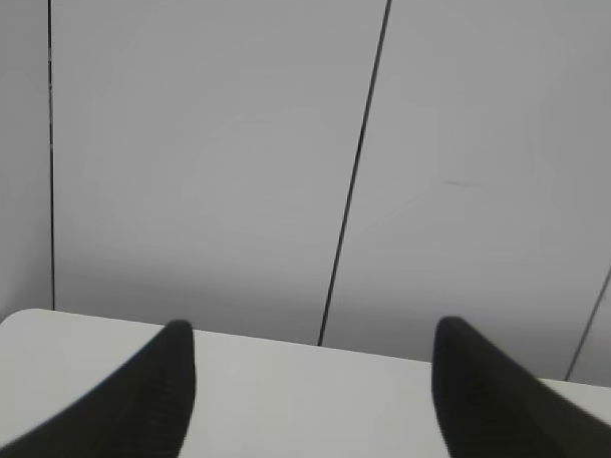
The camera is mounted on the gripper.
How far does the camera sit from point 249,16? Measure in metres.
The camera is 0.536 metres from point 249,16.

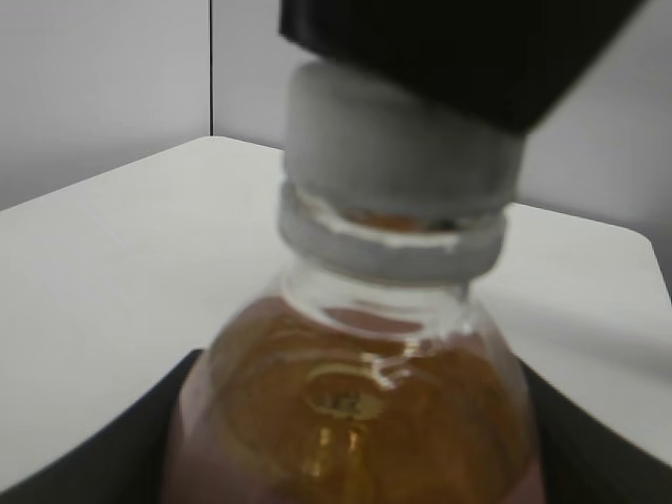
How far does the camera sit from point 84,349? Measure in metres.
The camera is 0.310 metres from point 84,349.

